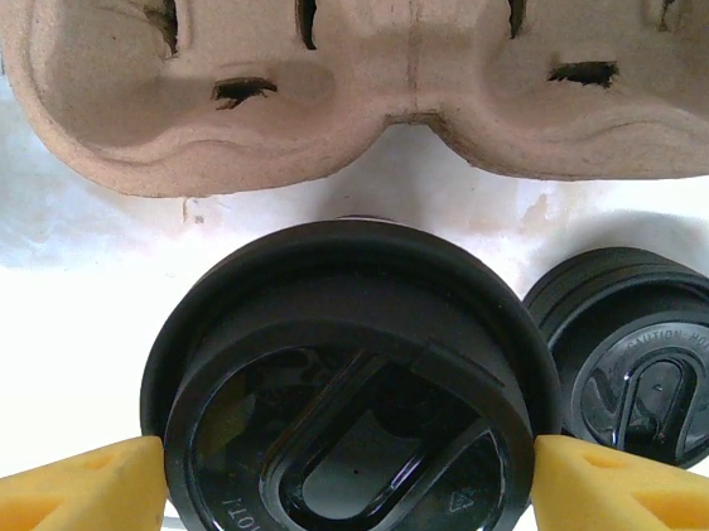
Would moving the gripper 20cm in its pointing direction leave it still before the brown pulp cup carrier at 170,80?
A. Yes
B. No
B. No
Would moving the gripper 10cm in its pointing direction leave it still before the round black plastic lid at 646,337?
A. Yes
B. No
B. No
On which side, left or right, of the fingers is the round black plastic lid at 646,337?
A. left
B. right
B. right
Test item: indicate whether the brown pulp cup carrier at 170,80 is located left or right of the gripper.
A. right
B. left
B. left
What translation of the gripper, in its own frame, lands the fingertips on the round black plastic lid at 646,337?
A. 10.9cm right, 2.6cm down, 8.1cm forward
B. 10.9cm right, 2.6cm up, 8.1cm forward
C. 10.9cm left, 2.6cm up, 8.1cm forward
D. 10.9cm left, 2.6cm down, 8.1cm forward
A. 10.9cm right, 2.6cm down, 8.1cm forward
